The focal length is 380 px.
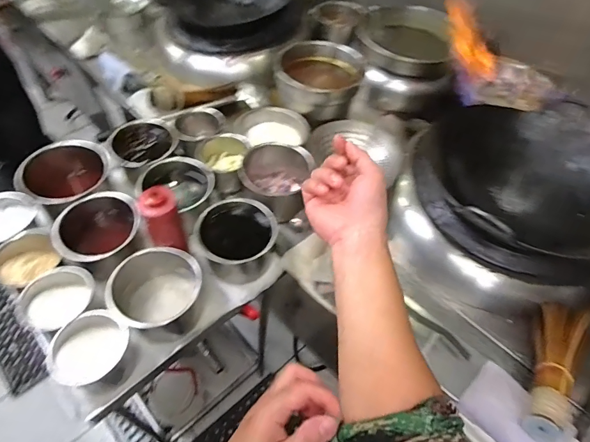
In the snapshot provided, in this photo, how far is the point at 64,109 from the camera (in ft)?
6.936

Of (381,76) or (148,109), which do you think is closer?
(148,109)

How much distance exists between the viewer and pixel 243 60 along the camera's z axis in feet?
3.994

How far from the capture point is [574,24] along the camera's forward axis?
1115mm

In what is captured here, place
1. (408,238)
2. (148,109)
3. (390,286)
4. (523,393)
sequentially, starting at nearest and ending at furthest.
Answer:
(390,286) < (523,393) < (408,238) < (148,109)

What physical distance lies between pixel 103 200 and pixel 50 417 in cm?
102.3

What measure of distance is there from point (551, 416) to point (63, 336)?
2.573 ft

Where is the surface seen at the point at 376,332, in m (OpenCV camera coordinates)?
(0.074, 0.102, 0.351)

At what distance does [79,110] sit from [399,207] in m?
2.073

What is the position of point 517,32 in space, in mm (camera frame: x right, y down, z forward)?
(685, -582, 1216)

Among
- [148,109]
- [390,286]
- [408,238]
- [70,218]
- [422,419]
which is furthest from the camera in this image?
[148,109]

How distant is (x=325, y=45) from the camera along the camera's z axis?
974 mm

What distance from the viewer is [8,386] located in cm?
135.2

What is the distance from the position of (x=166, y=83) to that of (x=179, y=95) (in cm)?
27.7

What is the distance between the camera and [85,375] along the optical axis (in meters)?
0.575

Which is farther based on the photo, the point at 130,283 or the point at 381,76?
the point at 381,76

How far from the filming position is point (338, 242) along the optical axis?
39.9 centimetres

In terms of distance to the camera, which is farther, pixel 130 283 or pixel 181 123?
pixel 181 123

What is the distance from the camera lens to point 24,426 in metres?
1.283

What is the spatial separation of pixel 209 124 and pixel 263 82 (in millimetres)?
414

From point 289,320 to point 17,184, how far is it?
27.69 inches

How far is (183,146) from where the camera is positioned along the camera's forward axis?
924 mm

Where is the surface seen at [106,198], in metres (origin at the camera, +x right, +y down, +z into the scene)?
(-0.393, -0.047, 0.776)
